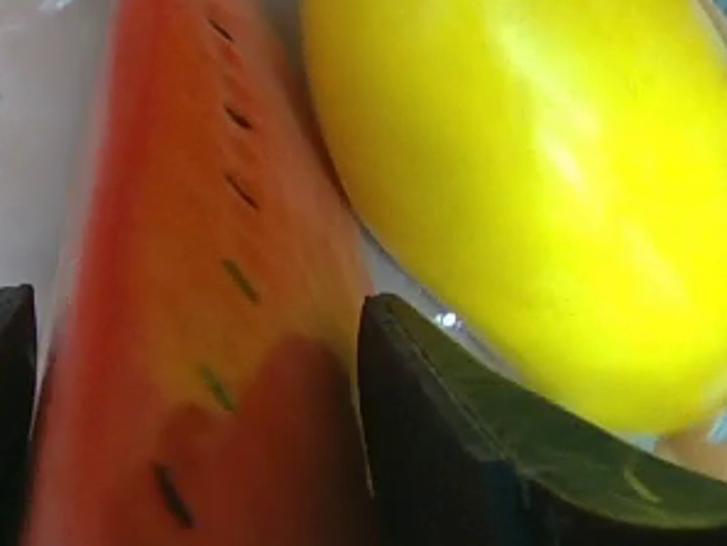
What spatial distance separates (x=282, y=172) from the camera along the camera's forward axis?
0.491 feet

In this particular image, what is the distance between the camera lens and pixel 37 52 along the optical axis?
7.27 inches

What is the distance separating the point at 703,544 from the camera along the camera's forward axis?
0.051m

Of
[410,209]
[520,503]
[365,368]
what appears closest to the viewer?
[520,503]

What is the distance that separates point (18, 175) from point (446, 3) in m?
0.097

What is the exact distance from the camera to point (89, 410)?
99 mm

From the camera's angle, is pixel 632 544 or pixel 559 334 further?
pixel 559 334

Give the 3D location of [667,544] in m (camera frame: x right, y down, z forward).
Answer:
(0.015, 0.014, 0.054)

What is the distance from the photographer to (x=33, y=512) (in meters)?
0.096

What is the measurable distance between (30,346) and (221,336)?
0.126 ft

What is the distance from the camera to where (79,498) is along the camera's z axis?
3.67 inches

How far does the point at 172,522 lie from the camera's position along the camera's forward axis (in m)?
0.097

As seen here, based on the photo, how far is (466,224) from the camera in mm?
164

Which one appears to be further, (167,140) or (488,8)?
(488,8)

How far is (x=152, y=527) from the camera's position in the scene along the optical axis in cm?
9.4

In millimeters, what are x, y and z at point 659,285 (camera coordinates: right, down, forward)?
(46, 2, 162)

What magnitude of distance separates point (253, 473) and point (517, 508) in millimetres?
40

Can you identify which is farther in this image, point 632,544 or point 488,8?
point 488,8

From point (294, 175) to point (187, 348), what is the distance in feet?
0.172

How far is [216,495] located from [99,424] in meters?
0.015

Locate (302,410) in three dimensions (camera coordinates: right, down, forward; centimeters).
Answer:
(-0.8, 1.7, 12.5)

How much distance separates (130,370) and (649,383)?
0.102 metres

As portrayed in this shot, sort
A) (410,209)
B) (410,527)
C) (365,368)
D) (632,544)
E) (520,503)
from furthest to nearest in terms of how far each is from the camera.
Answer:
(410,209) > (365,368) > (410,527) > (520,503) > (632,544)
